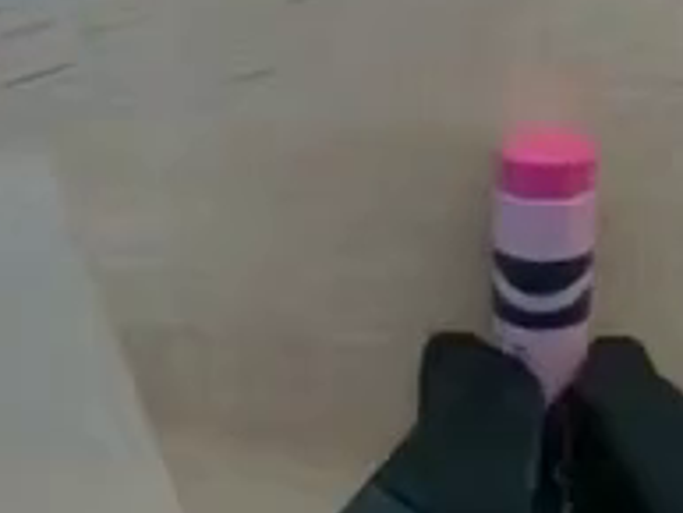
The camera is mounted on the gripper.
Measured from the camera, pixel (355, 260) is 9.2 centimeters away.
The vector from pixel (93, 86) to the single pink crayon at (543, 228) has a length of 3.6 centimeters.
Measured from the camera, pixel (323, 337) is 9.2 centimeters away.
The distance of pixel (610, 313) from pixel (37, 185) is about 4.5 centimeters.
